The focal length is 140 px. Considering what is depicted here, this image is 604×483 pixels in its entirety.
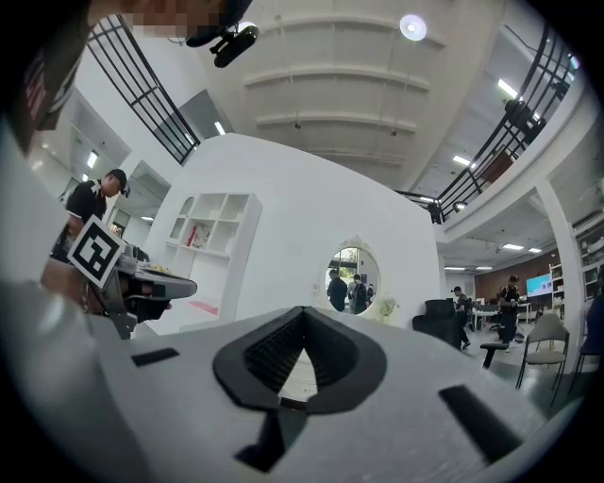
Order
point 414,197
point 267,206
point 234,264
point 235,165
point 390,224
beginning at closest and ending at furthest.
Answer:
point 234,264 < point 390,224 < point 267,206 < point 235,165 < point 414,197

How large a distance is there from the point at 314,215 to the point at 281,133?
15.931 feet

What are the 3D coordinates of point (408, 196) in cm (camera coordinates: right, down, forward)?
(285.2, -110.0, 331.7)

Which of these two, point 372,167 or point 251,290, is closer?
point 251,290

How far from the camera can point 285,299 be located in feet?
3.757

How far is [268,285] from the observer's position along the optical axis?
3.953 feet

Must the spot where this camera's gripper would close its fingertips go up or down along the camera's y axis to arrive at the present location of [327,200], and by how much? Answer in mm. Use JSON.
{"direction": "up", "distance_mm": 434}

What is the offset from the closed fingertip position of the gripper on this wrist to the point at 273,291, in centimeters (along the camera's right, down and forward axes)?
(-26.5, 43.2, 107.3)

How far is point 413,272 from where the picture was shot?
1090mm

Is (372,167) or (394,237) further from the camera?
(372,167)

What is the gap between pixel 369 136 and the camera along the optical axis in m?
4.100

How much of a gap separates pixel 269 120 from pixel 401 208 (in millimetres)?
5242

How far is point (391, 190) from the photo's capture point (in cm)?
145.9

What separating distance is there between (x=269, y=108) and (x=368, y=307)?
5.851 m

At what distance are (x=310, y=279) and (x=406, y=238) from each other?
3.335ft

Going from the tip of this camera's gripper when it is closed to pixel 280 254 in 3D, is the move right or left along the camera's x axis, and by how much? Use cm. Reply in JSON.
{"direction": "left", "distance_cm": 21.1}

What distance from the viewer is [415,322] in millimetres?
863

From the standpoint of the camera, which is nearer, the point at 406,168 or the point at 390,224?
the point at 390,224

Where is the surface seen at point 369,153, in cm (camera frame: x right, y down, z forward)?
(246.2, -315.7, 464.1)

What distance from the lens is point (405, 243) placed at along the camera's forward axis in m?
1.198

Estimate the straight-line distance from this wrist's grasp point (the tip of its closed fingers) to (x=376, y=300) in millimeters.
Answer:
1173

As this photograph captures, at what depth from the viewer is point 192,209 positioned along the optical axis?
51.75 inches

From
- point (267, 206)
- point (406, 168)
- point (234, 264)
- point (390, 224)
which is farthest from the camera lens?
point (406, 168)

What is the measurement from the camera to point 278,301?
114.5 centimetres

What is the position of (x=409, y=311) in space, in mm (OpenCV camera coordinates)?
(903, 649, 975)

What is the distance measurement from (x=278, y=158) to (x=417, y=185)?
199.17 inches

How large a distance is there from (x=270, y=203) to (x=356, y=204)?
0.924 metres
